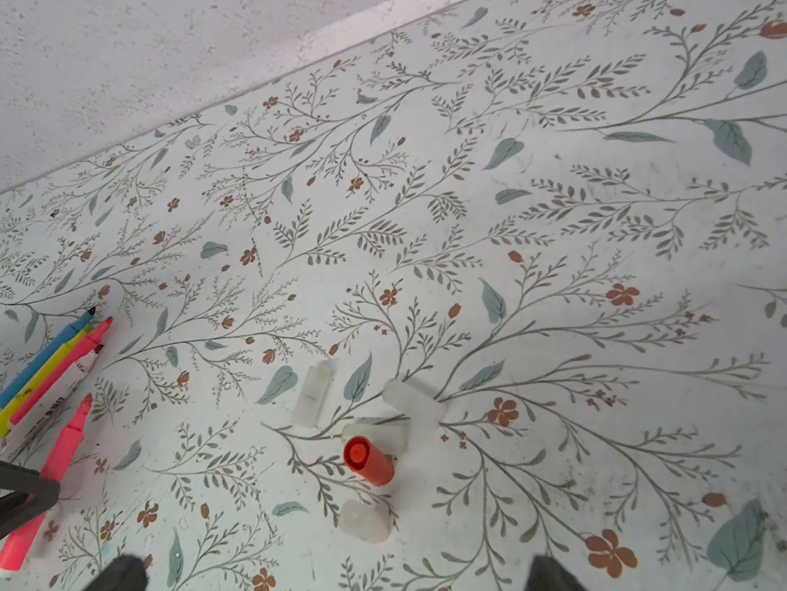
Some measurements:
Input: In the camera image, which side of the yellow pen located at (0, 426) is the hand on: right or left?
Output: right
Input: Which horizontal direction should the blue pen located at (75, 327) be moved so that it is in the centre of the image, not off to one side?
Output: right
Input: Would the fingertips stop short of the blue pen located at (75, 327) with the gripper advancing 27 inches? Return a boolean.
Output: false
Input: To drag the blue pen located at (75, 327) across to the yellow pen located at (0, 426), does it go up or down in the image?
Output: down
